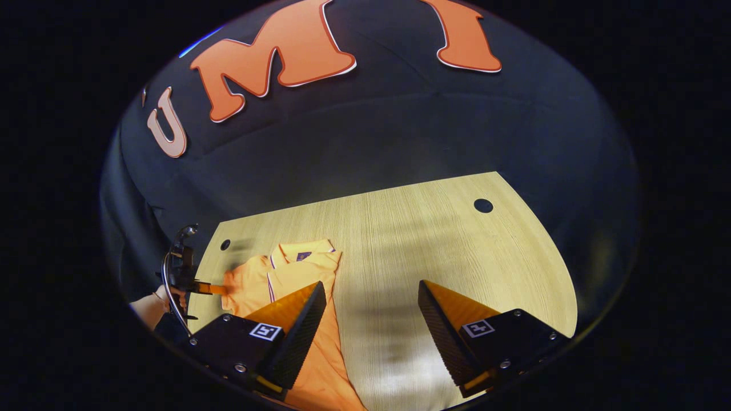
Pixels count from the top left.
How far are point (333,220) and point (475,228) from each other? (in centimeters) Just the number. 37.5
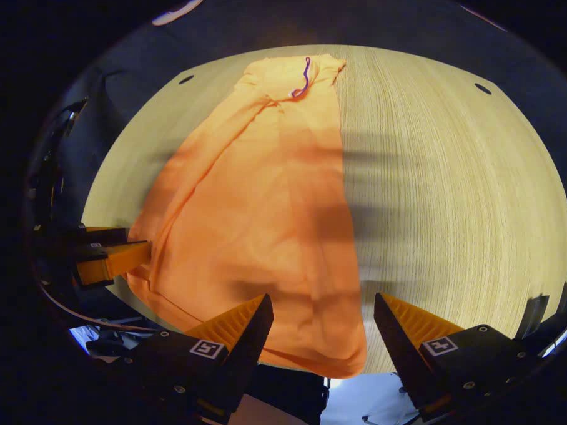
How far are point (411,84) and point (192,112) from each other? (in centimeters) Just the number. 40.1
